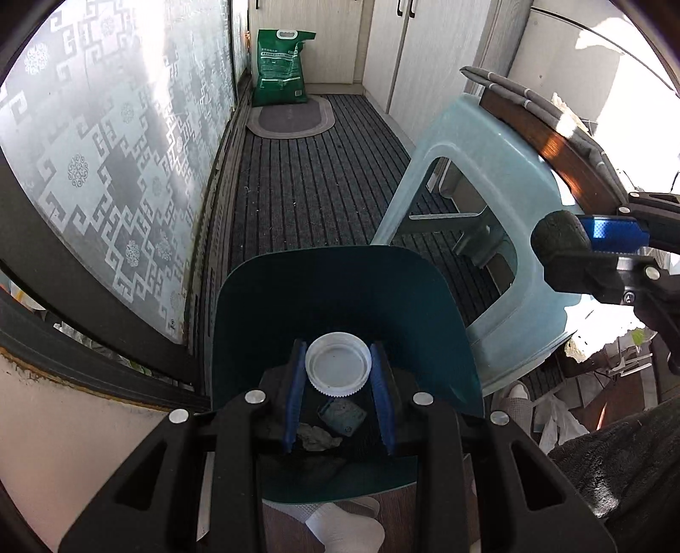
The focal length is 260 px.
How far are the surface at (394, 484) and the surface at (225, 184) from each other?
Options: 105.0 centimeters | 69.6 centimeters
69.6 centimeters

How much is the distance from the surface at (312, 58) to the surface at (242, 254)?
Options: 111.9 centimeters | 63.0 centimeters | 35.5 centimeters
111.9 centimeters

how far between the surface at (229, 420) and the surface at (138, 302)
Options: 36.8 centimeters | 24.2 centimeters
24.2 centimeters

